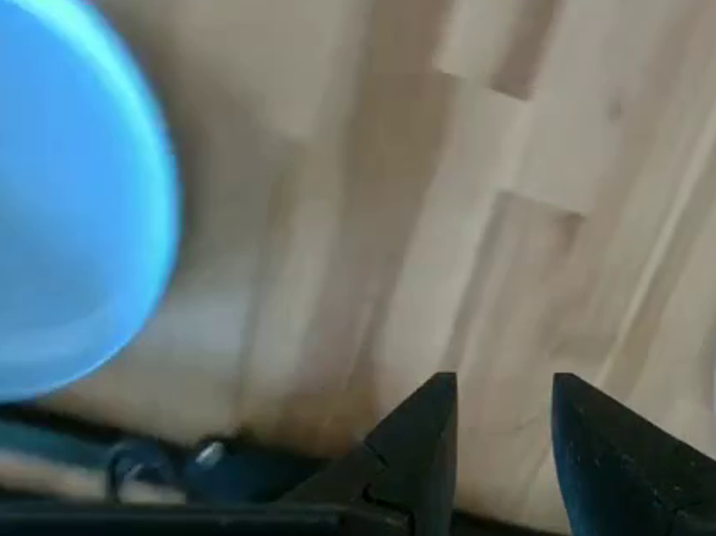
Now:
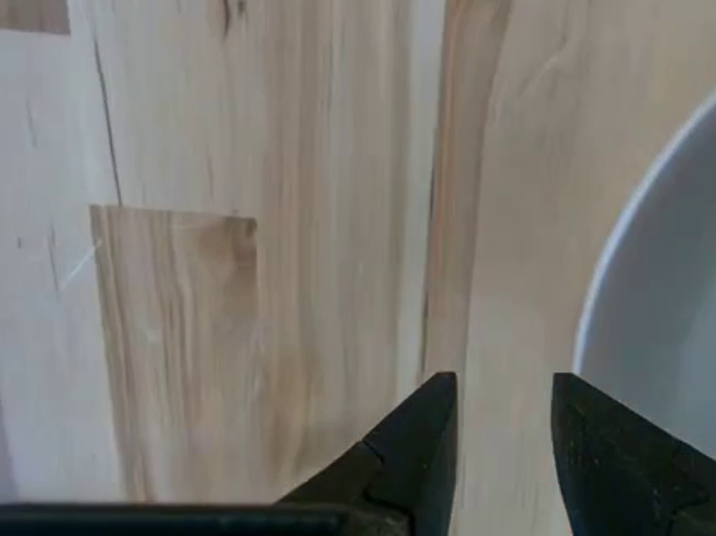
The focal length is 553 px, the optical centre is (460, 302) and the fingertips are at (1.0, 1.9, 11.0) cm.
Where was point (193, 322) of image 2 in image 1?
[528, 265]
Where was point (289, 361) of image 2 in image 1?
[572, 297]
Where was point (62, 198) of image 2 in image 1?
[485, 186]
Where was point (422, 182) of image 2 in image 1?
[673, 221]
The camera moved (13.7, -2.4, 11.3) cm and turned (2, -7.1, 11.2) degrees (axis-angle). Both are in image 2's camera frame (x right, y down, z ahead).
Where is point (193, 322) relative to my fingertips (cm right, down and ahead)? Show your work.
In image 1: (528, 265)
Lens distortion: small
With the camera's turn undone = (528, 265) rotated by (-2, 7.1, -11.2) degrees = (591, 264)
Disparity in x = 591 - 193 = 398 px
Pixels from centre = 591 - 460 = 131 px
Depth = (focal length × move right - pixels from centre × move ahead) / disparity = (553 × 13.7 - 131 × 11.3) / 398 = (7576.1 - 1480.3) / 398 = 6095.8 / 398 = 15.3 cm
Right of the camera = (x - centre x) × depth / focal length = (193 - 460) × 15.3 / 553 = -7.4 cm
Down from the camera = (y - centre y) × depth / focal length = (322 - 302) × 15.3 / 553 = 0.6 cm
From the fingertips = (right, down, depth) - fingertips = (-7.4, 0.6, 15.3) - (1.0, 1.9, 11.0) = (-8.4, -1.3, 4.3) cm
Between the fingers? no
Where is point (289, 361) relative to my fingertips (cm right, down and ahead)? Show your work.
In image 1: (572, 297)
Lens distortion: small
With the camera's turn undone = (572, 297) rotated by (-2, 7.1, -11.2) degrees = (644, 287)
Disparity in x = 644 - 289 = 355 px
Pixels from centre = 644 - 460 = 184 px
Depth = (focal length × move right - pixels from centre × move ahead) / disparity = (553 × 13.7 - 184 × 11.3) / 355 = (7576.1 - 2079.2) / 355 = 5496.9 / 355 = 15.5 cm
Right of the camera = (x - centre x) × depth / focal length = (289 - 460) × 15.5 / 553 = -4.8 cm
Down from the camera = (y - centre y) × depth / focal length = (361 - 302) × 15.5 / 553 = 1.7 cm
From the fingertips = (right, down, depth) - fingertips = (-4.8, 1.7, 15.5) - (1.0, 1.9, 11.0) = (-5.8, -0.2, 4.5) cm
Between the fingers? no
